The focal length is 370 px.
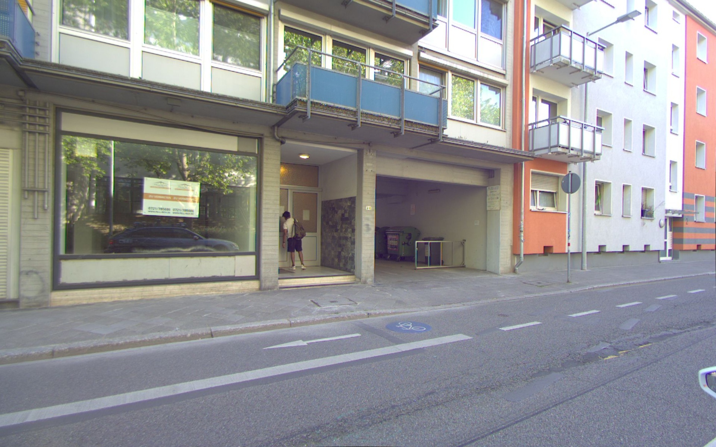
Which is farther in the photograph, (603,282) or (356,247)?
(603,282)

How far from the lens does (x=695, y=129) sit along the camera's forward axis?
64.6 feet

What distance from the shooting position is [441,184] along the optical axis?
1458cm

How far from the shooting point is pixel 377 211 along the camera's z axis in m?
18.7

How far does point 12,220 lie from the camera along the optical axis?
20.1ft

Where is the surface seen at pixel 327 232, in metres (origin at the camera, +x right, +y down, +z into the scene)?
(-0.98, 0.20, 10.96)

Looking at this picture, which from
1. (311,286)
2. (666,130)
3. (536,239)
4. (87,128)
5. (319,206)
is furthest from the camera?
(666,130)

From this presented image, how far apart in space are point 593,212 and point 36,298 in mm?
17096

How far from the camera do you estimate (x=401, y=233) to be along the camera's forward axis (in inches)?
601

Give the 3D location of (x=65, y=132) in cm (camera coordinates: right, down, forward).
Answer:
(-524, -160, 651)

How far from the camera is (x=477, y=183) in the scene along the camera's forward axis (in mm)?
12565

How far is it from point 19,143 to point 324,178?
692 centimetres

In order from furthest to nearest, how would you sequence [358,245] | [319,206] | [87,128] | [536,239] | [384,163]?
[536,239], [319,206], [384,163], [358,245], [87,128]

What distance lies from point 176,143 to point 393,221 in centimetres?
1147

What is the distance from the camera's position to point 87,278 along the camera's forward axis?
21.9 ft

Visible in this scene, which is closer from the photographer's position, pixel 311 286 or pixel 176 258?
pixel 176 258

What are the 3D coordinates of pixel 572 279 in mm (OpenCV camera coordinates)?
(6334, 1533, 10949)

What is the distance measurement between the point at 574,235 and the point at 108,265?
14.8 m

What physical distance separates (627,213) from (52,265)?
19491 mm

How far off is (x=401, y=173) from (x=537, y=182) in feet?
19.1

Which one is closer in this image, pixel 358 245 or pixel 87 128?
pixel 87 128

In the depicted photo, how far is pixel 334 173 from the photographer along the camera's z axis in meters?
10.7

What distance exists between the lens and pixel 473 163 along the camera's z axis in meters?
11.7
